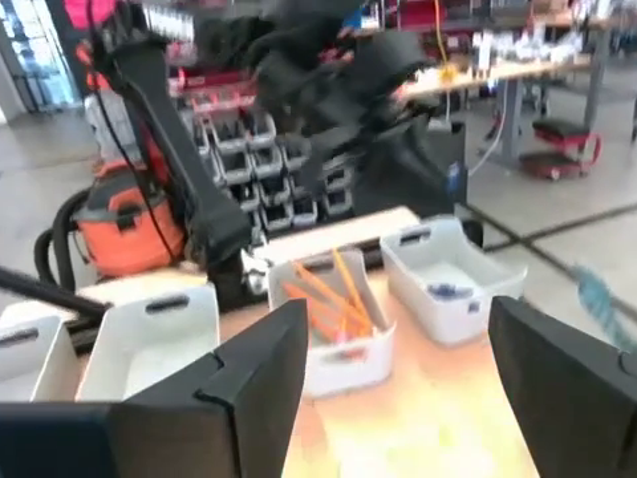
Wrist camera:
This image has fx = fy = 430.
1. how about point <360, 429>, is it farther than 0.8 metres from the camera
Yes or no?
No
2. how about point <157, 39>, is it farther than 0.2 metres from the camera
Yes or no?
Yes
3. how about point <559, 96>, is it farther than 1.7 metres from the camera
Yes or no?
Yes
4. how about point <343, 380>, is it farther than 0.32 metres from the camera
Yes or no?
Yes
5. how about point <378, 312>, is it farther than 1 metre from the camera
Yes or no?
No
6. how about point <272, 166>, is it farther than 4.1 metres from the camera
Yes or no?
No
